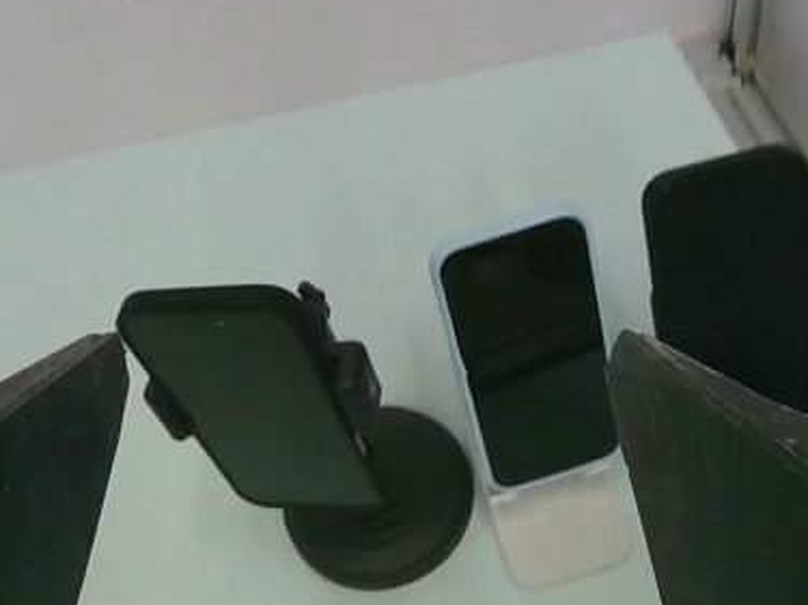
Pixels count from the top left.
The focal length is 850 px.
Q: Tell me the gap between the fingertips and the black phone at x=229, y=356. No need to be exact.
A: That's about 176 millimeters.
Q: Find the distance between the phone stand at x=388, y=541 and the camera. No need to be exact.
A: 460 millimeters.
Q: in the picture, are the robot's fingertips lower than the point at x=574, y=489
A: No.
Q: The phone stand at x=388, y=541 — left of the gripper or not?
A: no
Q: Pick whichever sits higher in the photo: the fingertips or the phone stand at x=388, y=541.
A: In the photo, the fingertips appear higher than the phone stand at x=388, y=541.
